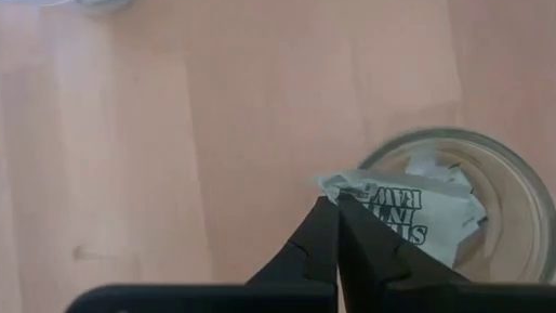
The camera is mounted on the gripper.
Assess if the point at <116, 205> is at a larger distance from the camera than the point at <368, 292>. Answer: yes
Tell which is farther away: the point at <368, 286> or the point at <195, 126>. Answer: Between the point at <368, 286> and the point at <195, 126>, the more distant from the lens is the point at <195, 126>.
Is the point at <542, 252> nearer to the point the photo was taken from than the point at <241, 24>? Answer: yes
Calculate the distance from the point at <241, 24> to the point at <368, 286>. Roughly is fine. Answer: Between the point at <241, 24> and the point at <368, 286>, the distance is 16 centimeters.
From the camera, how far is the point at <266, 260>? Roughly is fine. Answer: Seen from the camera, the point at <266, 260> lies at a depth of 19 centimeters.
The point at <368, 292> from the point at <542, 252>, distance? Roughly is fine. Answer: The 3D distance between the point at <368, 292> and the point at <542, 252> comes to 9 centimeters.
